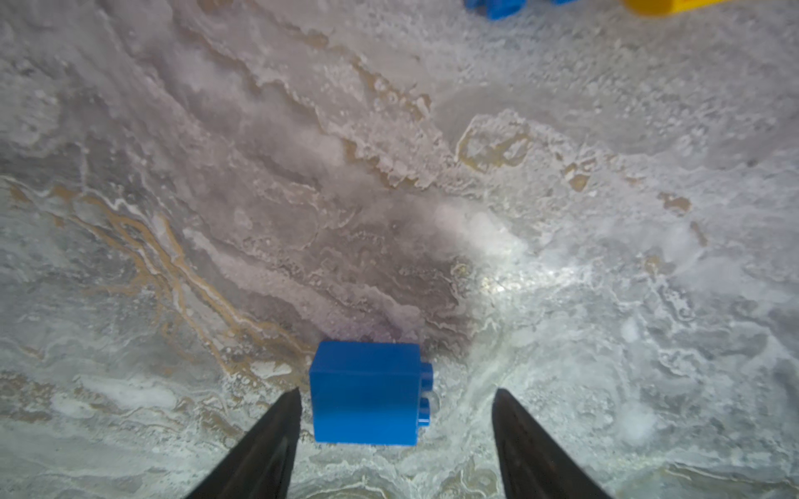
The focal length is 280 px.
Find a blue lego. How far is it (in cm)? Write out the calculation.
Location: (370, 380)
Edges: (311, 391), (420, 395)
Size in pixels = sqrt((420 - 311)**2 + (395 - 391)**2) = 109 px
Real size ~ 3.8 cm
Distance = focal length * real size / size in pixels = 280 * 3.8 / 109 = 9.8 cm
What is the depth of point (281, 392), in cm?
11.8
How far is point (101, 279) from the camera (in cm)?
10.2
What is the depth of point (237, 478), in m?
0.060
